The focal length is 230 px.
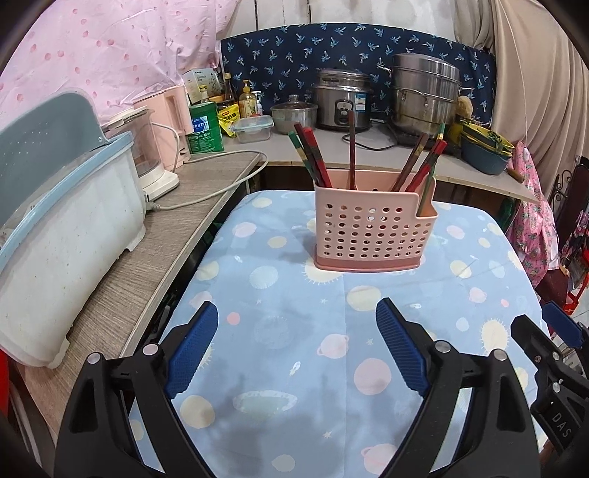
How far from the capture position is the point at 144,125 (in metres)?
0.406

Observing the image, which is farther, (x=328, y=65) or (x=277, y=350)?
(x=328, y=65)

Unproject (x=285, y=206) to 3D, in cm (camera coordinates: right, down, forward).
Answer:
(-2.1, -7.3, 50.8)

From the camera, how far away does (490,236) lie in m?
0.387

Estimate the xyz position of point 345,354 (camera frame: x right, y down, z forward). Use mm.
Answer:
(63, 146, 254)

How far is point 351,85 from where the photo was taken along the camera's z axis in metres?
0.698

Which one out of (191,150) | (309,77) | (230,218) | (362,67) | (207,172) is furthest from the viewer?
(309,77)

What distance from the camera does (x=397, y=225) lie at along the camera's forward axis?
0.963 ft

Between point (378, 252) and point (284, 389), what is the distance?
0.769ft

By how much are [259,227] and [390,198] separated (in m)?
0.271

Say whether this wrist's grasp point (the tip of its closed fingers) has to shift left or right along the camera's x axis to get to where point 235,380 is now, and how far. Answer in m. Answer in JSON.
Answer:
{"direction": "left", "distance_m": 0.074}

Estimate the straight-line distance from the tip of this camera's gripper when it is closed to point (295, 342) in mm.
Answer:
174

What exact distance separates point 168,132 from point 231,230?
36.4 cm

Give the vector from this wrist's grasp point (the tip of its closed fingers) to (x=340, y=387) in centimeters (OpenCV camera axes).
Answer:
(5.4, 14.2, 9.2)

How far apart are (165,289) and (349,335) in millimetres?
266

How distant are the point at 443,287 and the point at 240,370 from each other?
330 mm

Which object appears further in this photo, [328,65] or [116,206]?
[328,65]

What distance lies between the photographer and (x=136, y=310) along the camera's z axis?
23.9 centimetres

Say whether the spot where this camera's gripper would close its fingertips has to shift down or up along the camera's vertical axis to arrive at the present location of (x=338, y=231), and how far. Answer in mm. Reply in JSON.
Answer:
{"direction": "up", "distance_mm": 44}

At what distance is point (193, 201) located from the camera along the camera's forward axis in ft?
1.393

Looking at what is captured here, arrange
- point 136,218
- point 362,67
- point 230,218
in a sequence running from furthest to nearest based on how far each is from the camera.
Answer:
point 362,67 > point 230,218 > point 136,218

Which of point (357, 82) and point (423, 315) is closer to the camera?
point (423, 315)

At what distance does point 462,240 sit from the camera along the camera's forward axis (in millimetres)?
386

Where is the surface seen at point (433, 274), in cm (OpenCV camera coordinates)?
(23.6, 6.2, 33.3)

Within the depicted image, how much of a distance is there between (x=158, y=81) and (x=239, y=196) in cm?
56.6

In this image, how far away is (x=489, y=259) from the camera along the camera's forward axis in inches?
13.33

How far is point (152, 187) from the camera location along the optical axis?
1.475ft
